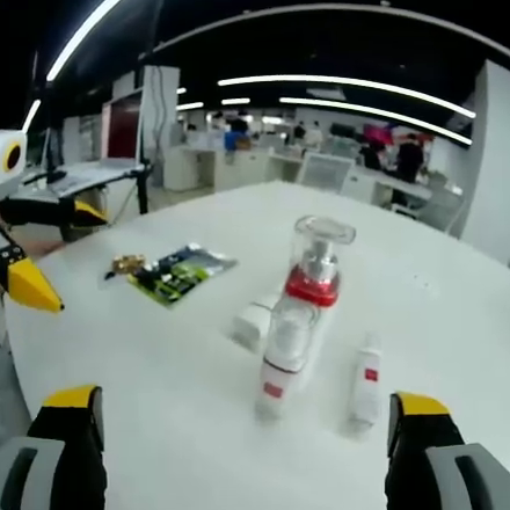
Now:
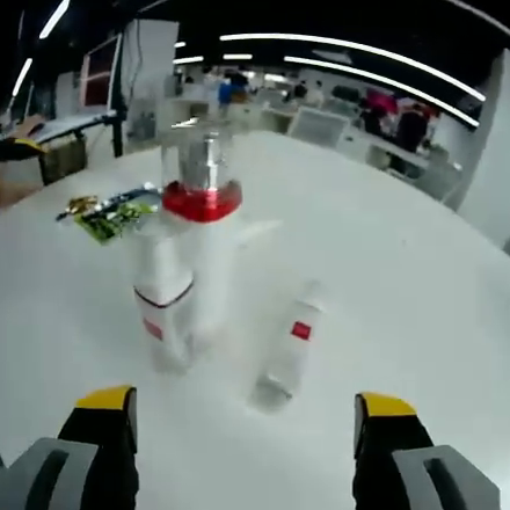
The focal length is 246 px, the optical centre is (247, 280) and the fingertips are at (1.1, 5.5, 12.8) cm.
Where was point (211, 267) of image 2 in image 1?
[320, 336]
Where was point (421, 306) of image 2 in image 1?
[450, 338]
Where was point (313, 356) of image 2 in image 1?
[382, 391]
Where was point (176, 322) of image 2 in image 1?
[296, 382]
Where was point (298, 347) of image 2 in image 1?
[372, 387]
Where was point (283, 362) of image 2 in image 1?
[366, 401]
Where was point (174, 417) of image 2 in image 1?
[282, 456]
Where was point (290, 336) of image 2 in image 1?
[365, 380]
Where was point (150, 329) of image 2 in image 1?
[267, 390]
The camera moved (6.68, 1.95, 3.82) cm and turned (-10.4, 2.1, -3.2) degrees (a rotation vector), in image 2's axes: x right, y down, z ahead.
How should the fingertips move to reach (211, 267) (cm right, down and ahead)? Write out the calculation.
Match in image 1: (320, 336)
Lens distortion: small
Without the rotation = (320, 336) rotated by (10.4, -2.1, 3.2) degrees = (307, 294)
Shift in x = 307 - 211 = 96 px
Pixels from centre = 307 - 247 = 60 px
Depth = (focal length * move right - pixels from centre * move ahead) / shift = (246 * 6.68 - 60 * 3.82) / 96 = (1643.28 - 229.2) / 96 = 1414.08 / 96 = 14.7 cm
Right of the camera = (x - centre x) * depth / focal length = (211 - 247) * 14.7 / 246 = -2.2 cm
Down from the camera = (y - centre y) * depth / focal length = (267 - 280) * 14.7 / 246 = -0.8 cm
Offset = (right, down, depth) - fingertips = (-2.2, -0.8, 14.7) - (1.1, 5.5, 12.8) = (-3.3, -6.3, 1.9) cm
Would closing now pinch that exact spot? no
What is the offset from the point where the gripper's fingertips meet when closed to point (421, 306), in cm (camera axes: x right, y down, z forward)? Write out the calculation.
Match in image 1: (450, 338)
Lens distortion: too large to triangulate
Depth: about 26.6 cm
Right of the camera: about 23.1 cm
Down from the camera: about 3.4 cm
Offset = (right, down, depth) - fingertips = (23.1, 3.4, 26.6) - (1.1, 5.5, 12.8) = (22.0, -2.1, 13.8) cm
Would closing now pinch that exact spot? no
